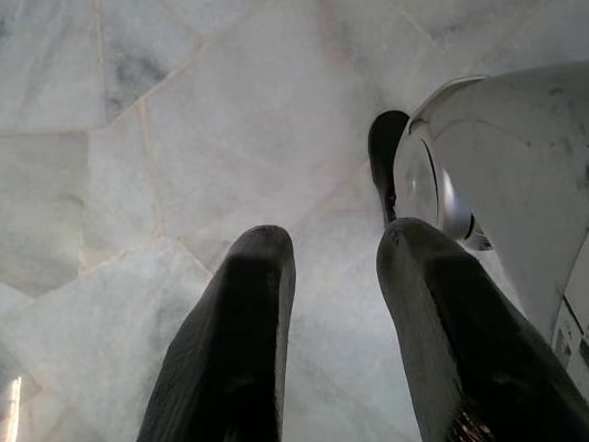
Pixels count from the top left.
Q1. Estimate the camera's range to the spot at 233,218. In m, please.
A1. 0.677m

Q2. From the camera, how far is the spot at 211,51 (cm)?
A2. 64.9cm

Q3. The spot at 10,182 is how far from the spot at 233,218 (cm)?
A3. 36.6cm

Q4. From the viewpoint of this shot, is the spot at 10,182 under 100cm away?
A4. yes

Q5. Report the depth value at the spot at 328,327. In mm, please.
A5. 680mm

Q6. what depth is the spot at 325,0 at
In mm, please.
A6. 621mm

